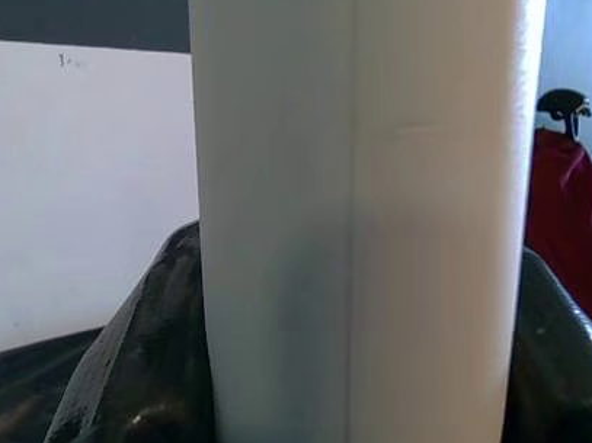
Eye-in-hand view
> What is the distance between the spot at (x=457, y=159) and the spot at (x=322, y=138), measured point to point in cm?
About 1.3 centimeters.
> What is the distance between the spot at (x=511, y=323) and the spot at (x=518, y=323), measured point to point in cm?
About 0.3 centimeters.
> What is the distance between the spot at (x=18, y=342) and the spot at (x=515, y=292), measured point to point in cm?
About 67.9 centimeters.
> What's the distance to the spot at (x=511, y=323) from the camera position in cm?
About 6.2 centimeters.
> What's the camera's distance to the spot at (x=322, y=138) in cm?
About 5.4 centimeters.
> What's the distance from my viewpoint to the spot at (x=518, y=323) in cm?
About 6.4 centimeters.
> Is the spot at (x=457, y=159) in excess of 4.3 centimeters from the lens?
Yes.
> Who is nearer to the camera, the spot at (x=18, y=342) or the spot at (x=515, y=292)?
The spot at (x=515, y=292).
